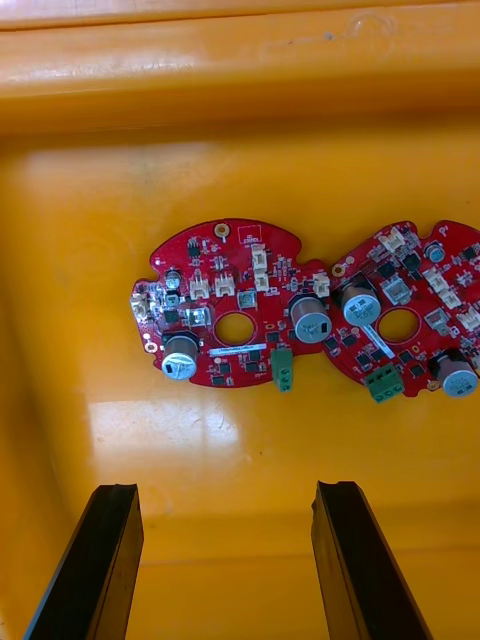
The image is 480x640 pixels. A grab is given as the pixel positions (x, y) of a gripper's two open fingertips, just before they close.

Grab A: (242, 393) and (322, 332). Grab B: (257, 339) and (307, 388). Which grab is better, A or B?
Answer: B

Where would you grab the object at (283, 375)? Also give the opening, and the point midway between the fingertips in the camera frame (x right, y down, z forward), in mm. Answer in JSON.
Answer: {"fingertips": [[250, 367], [311, 363]], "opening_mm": 30, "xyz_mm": [25, 27, 196]}

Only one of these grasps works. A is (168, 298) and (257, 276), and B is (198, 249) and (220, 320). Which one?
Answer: B

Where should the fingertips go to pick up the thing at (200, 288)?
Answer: [[205, 256], [218, 314]]

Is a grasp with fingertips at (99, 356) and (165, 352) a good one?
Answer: No

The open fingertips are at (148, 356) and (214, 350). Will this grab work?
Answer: Yes

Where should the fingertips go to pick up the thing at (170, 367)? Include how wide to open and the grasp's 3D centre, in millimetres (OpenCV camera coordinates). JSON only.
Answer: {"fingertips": [[140, 347], [219, 354]], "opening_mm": 38, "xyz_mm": [-24, 19, 188]}

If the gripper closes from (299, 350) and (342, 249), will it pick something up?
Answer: Yes

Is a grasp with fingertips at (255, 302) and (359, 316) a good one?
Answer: No

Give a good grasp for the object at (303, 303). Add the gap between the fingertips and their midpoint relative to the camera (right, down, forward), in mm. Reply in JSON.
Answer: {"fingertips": [[306, 243], [310, 353]], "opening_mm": 57, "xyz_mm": [35, -3, 177]}

